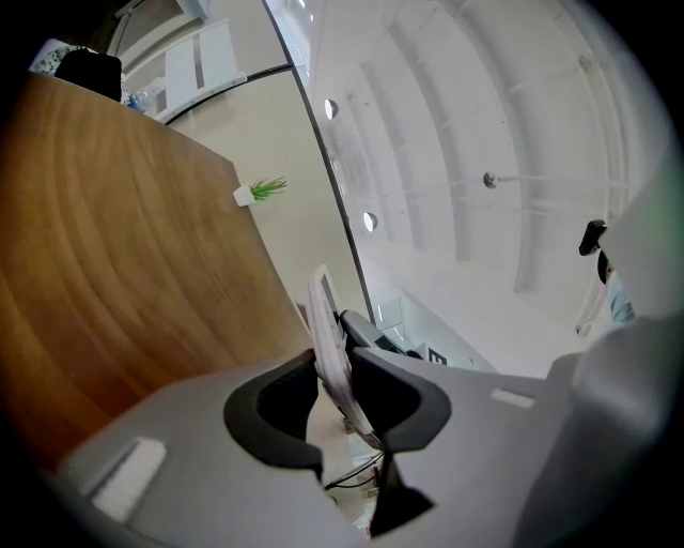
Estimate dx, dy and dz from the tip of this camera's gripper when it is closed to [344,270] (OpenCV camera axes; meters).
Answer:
(0.001, -0.058, 0.433)

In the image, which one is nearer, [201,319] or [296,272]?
[201,319]

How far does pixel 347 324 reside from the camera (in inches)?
7.92

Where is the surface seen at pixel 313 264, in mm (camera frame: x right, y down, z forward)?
(-92, -22, 518)

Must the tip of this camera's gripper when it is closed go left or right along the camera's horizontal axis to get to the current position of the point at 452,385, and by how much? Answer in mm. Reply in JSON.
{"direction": "right", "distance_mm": 40}

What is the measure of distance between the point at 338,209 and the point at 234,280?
350mm

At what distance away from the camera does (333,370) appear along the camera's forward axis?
0.092m

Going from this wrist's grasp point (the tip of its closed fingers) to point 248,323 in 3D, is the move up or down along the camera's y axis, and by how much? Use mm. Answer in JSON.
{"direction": "down", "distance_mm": 39}

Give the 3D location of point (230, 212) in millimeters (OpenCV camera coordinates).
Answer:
(-249, -132, 307)

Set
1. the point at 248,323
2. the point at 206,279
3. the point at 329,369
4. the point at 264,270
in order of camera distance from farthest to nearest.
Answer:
the point at 264,270 > the point at 248,323 > the point at 206,279 > the point at 329,369

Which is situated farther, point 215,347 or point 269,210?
point 269,210

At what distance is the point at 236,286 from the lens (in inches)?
10.27

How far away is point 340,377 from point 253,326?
241 millimetres

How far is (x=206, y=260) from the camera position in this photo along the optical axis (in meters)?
0.200

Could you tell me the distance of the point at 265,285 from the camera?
15.17 inches

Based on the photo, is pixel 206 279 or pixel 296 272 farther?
pixel 296 272

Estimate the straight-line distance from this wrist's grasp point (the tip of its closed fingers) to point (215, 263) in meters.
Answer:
0.245

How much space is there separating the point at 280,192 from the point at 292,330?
40.5 cm

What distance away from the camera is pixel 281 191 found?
0.423 meters

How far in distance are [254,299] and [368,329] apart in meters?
0.241

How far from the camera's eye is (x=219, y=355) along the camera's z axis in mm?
162

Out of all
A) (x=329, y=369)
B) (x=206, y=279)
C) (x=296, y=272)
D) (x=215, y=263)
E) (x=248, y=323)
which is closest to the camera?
(x=329, y=369)

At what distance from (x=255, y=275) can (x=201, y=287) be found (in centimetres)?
17.6

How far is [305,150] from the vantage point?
0.397 metres

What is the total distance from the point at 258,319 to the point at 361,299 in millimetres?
386

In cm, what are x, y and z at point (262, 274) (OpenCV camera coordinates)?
(-20.2, 0.8, 38.6)

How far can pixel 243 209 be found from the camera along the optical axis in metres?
0.377
